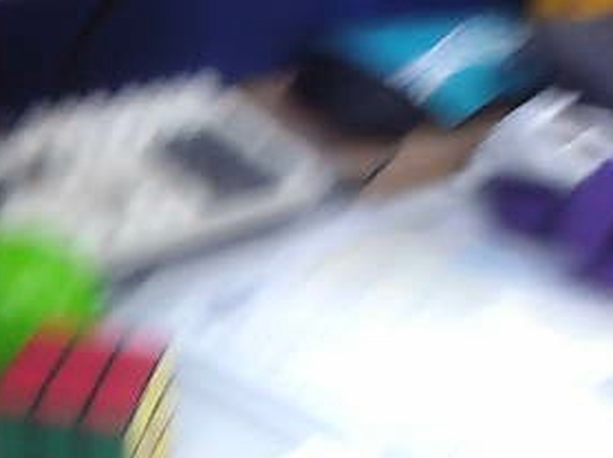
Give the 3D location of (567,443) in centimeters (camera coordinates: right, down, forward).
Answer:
(11.9, 9.8, 44.7)

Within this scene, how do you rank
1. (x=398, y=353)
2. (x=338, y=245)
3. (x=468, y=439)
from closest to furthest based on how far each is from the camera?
(x=468, y=439)
(x=398, y=353)
(x=338, y=245)

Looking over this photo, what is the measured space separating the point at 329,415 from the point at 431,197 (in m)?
0.247

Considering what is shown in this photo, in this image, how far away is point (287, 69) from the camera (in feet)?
2.628

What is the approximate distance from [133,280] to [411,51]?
1.013ft

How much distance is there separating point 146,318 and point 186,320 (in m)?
0.021

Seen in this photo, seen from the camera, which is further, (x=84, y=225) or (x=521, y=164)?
(x=521, y=164)

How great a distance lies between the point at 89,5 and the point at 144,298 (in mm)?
226

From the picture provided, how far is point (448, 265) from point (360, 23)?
12.13 inches

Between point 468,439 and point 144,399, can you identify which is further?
point 468,439

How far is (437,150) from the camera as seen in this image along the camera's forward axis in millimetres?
703

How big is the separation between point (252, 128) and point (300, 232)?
3.20 inches

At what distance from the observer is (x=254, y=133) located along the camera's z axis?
647 millimetres

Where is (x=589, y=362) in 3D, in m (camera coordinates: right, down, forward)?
(0.146, 0.068, 0.506)

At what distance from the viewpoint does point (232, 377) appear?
1.582 ft

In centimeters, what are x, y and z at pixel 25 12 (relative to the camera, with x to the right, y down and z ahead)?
(-17.2, -13.2, 63.8)

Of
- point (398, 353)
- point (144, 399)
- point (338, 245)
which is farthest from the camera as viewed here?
point (338, 245)

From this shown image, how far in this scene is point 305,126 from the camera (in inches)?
28.60

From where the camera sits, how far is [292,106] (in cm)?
74.7

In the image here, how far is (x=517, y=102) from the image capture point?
0.759 meters

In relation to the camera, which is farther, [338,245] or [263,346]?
[338,245]

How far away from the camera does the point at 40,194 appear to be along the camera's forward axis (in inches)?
21.84

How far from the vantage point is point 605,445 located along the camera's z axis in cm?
44.7
